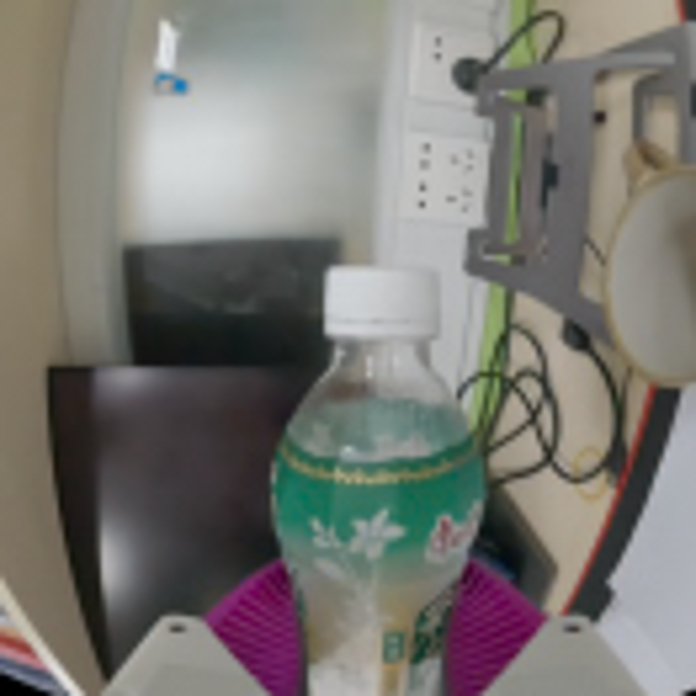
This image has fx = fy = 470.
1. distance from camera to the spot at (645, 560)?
~9.3in.
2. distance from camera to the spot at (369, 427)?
~3.9in.
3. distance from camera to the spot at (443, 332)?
~18.3in.
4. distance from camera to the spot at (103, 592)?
~15.2in.
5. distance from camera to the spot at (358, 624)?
~4.0in.
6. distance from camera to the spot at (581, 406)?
~13.5in.
